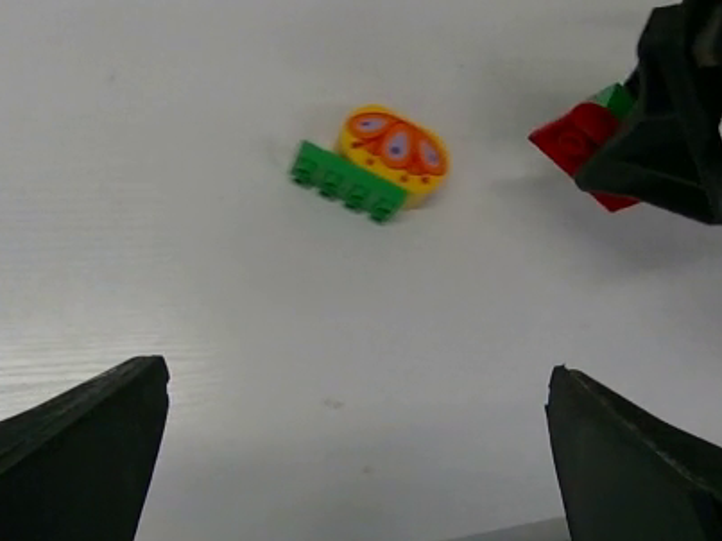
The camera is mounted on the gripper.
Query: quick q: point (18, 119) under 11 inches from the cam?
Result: no
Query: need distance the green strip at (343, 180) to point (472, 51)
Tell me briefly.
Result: I get 5.3 inches.
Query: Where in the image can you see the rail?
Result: I can't spot any rail.
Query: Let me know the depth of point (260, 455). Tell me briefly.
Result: 14.3 inches from the camera.
